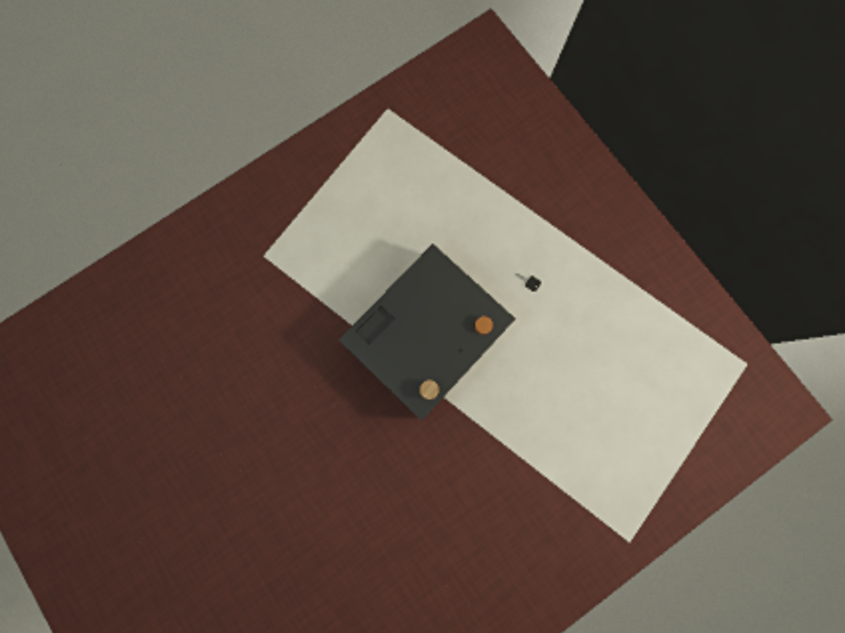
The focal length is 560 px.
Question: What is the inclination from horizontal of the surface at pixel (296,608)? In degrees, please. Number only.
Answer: 0

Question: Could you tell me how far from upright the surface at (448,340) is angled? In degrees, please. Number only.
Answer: 90

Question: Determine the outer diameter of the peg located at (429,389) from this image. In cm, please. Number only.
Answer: 2.4

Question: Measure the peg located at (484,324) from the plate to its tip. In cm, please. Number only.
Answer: 1.5

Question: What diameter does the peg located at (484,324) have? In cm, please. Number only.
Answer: 2.2

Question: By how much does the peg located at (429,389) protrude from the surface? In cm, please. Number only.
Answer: 2.3

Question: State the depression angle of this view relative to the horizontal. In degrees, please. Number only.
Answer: 82

